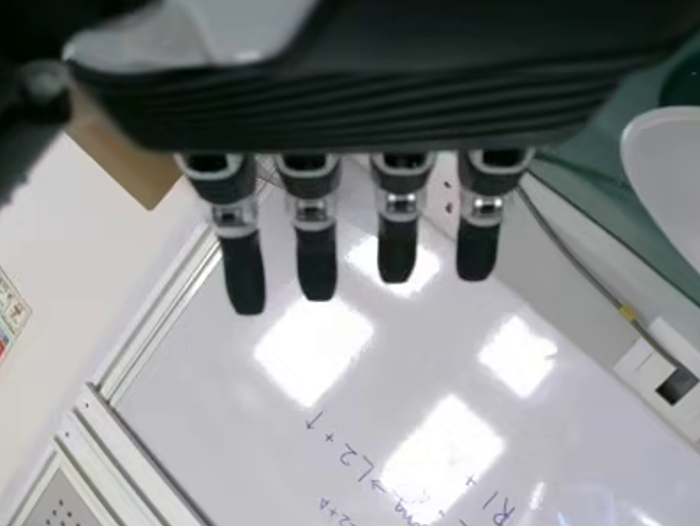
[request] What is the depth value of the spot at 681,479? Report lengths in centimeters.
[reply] The spot at 681,479 sits about 58.4cm away.
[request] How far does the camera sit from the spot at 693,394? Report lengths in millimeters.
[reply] Approximately 558mm.
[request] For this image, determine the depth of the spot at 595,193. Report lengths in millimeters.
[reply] Estimated at 480mm.
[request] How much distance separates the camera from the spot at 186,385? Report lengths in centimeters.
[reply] It's 78.9cm away.
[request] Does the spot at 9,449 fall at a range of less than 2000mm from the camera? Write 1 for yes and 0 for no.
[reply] 1
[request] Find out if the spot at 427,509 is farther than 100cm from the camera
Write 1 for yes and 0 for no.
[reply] 0
